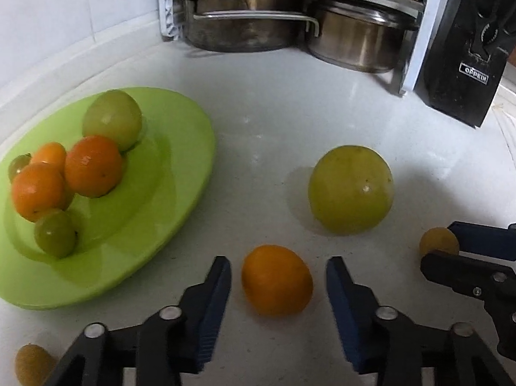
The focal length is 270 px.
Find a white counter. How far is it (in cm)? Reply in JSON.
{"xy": [281, 109], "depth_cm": 24.7}
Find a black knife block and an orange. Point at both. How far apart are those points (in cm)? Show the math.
Black knife block: pixel (473, 48), depth ≈ 22.1 cm
Orange: pixel (277, 280), depth ≈ 11.0 cm
Difference in the image plane ≈ 31.8 cm
Depth difference = 22.1 - 11.0 = 11.1 cm
Total distance = √(difference in the image plane² + depth difference²) = √(31.8² + 11.1²) = 33.7 cm
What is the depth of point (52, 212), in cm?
11.5
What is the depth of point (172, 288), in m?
0.13
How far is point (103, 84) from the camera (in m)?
0.28
